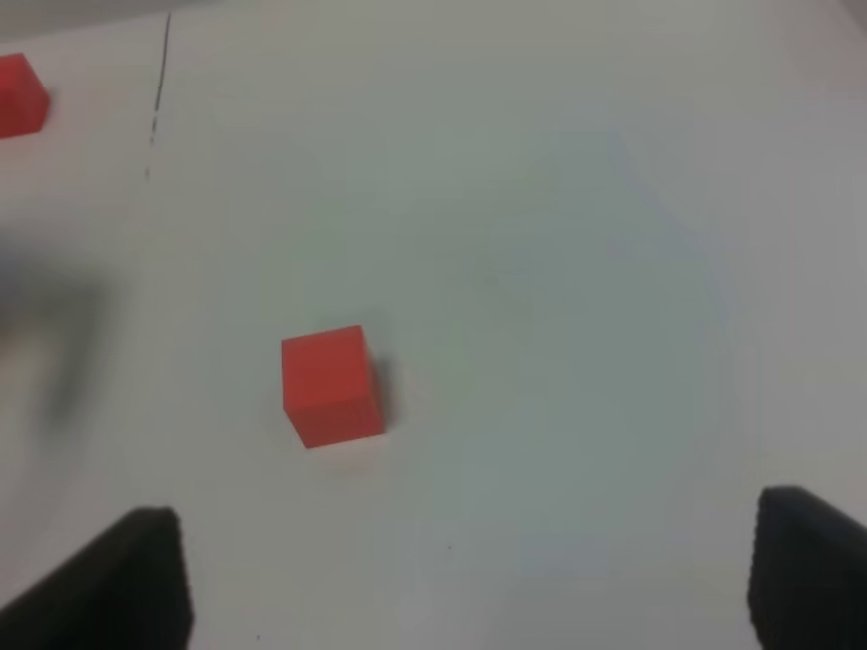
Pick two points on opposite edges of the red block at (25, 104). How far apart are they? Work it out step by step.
Real size ≈ 5.3 cm
Edges: (25, 57), (25, 134)
Apparent size = 134 - 57 = 77 px
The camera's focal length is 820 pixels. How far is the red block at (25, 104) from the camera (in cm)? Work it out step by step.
Depth = focal length · real size / apparent size = 820 · 5.3 / 77 = 56.4 cm
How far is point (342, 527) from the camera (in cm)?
37.8
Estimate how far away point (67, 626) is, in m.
0.086
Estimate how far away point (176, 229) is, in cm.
50.9
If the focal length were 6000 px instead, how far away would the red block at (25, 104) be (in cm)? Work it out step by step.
Depth = focal length · real size / apparent size = 6000 · 5.3 / 77 = 413.0 cm
